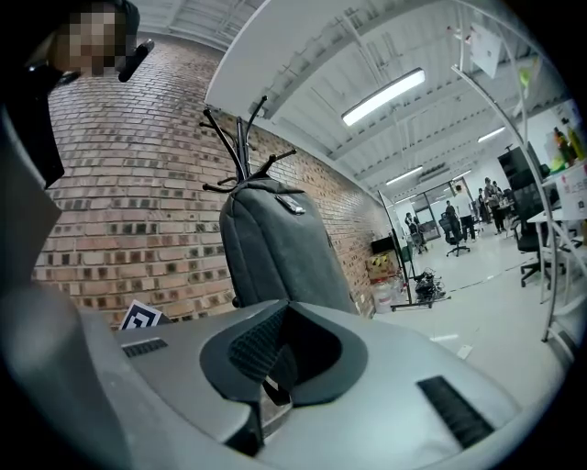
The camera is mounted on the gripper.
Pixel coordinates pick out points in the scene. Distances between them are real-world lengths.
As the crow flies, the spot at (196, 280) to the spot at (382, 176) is 409.1 cm.
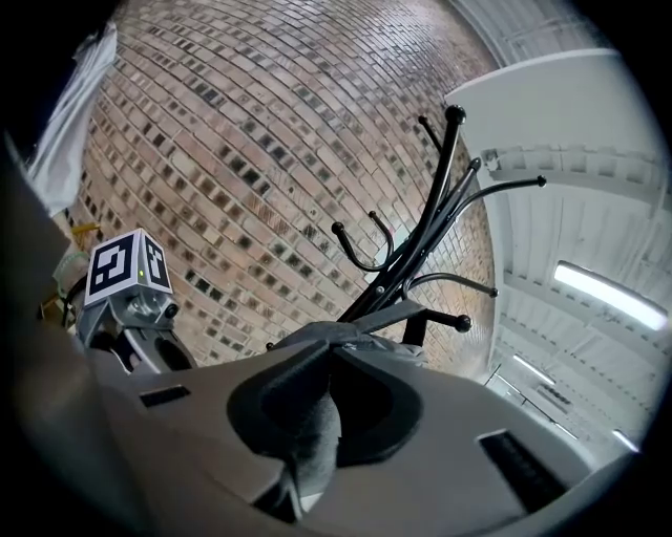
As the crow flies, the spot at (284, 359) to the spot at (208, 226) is 57.3 cm.
